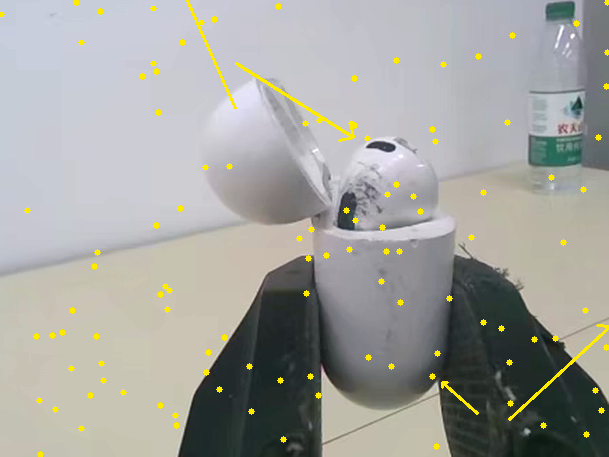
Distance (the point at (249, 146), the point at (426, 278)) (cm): 3
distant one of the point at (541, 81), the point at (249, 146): point at (541, 81)
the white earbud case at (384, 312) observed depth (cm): 7
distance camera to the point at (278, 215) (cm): 8
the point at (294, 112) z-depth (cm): 8
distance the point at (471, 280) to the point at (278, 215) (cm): 3
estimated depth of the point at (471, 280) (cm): 8
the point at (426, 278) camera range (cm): 7
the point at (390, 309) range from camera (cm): 7
